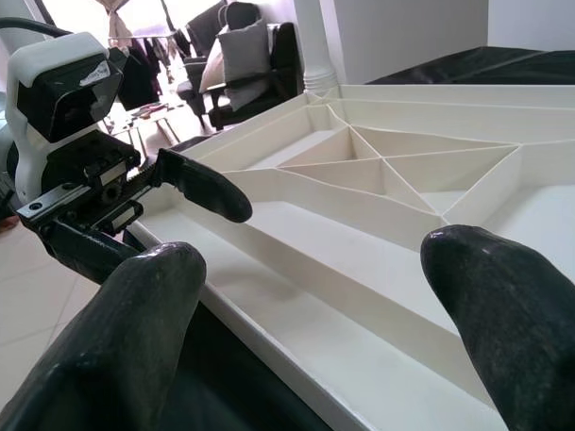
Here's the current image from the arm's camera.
- How far off is the point at (241, 417) from whoever took this picture? [mm] Answer in a sentence.
- The camera is 189 millimetres from the point at (241, 417).
- How far off is the point at (486, 298) from whoever took this picture? [mm] Answer in a sentence.
- The camera is 75 millimetres from the point at (486, 298).
- How far off is the point at (195, 392) from whoever took this picture? [mm] Answer in a sentence.
- The camera is 207 millimetres from the point at (195, 392).
- How far off is the point at (94, 252) from whoever took this picture? [mm] Answer in a sentence.
- The camera is 181 millimetres from the point at (94, 252).
- How far off is the point at (194, 221) from whoever took this picture? [mm] Answer in a sentence.
- The camera is 356 millimetres from the point at (194, 221).
- How far off is the point at (332, 224) from whoever took this picture? [mm] Answer in a sentence.
- The camera is 296 millimetres from the point at (332, 224).
- Depth reading at the point at (31, 225)? [mm] Answer in a sentence.
- The point at (31, 225) sits about 190 millimetres away.
